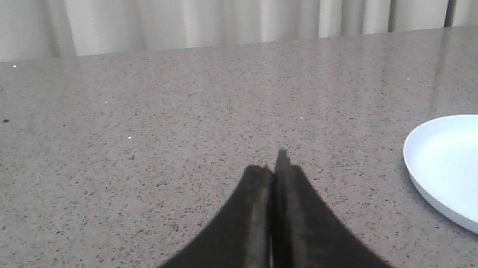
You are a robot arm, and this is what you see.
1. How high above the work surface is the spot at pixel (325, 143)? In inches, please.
About 0.0 inches.
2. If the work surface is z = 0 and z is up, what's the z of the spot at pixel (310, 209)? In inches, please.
About 7.5 inches.
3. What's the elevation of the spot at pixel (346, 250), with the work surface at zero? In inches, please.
About 7.7 inches.
